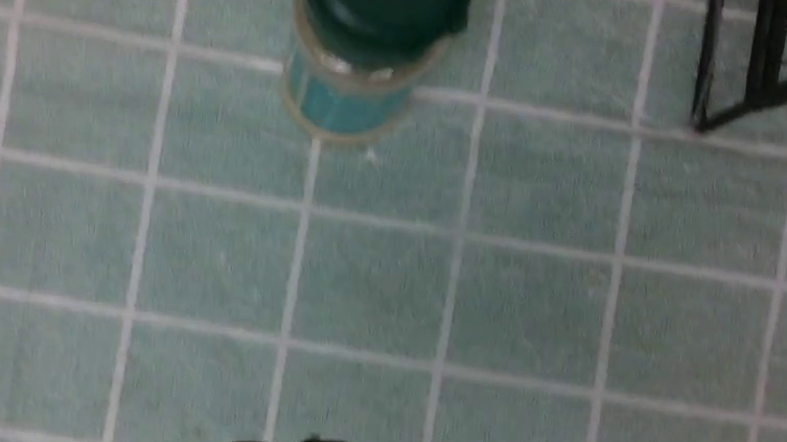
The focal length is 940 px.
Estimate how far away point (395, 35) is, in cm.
18.9
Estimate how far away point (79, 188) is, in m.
0.29
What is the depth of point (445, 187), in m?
0.29
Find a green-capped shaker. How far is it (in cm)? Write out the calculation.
Location: (375, 15)
Edges: (295, 2), (466, 25)
Size in pixels = √((466 − 295)² + (25 − 2)²) = 173 px
Physical size ≈ 3.5 cm
Depth = focal length × physical size ÷ size in pixels = 940 × 3.5 ÷ 173 = 19.0 cm
